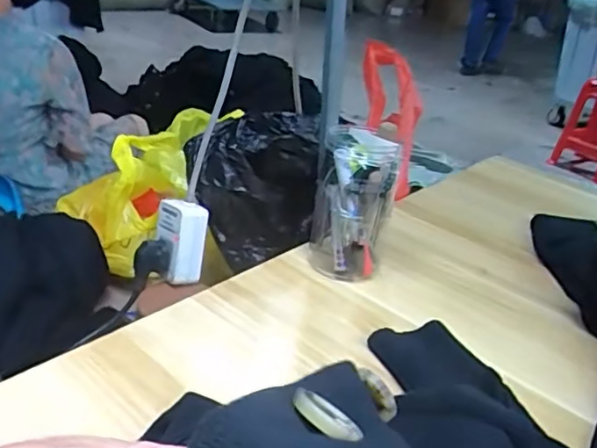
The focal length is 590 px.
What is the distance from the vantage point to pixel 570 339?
594 millimetres

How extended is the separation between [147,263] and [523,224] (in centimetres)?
50.0

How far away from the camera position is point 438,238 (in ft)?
2.46

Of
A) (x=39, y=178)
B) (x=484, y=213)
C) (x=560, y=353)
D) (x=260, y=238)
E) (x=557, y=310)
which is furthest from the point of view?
(x=39, y=178)

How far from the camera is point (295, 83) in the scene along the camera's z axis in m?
2.77

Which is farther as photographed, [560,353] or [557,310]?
[557,310]

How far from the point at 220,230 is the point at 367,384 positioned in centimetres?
44.0

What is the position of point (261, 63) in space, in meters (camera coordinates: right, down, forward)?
(-0.176, -0.754, 2.769)

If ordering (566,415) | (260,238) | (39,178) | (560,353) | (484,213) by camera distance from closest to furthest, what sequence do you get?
(566,415) → (560,353) → (260,238) → (484,213) → (39,178)

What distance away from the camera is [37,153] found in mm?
1520

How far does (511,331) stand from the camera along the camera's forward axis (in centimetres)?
59.9

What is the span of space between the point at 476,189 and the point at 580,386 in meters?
0.43

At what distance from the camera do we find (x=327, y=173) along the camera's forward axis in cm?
61.8

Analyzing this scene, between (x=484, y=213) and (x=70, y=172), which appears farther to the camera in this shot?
(x=70, y=172)

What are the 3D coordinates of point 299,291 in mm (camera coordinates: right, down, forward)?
(1, 72, 632)

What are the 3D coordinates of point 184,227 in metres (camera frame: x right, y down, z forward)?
(-0.126, 0.004, 0.651)

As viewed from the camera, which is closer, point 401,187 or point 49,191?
point 401,187

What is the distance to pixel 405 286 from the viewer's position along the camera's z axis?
0.66m

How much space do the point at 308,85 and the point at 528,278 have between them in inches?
90.22

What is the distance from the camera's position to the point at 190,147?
704 millimetres

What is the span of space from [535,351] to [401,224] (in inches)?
9.94

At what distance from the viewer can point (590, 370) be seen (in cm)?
55.1

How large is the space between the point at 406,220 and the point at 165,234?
0.32m
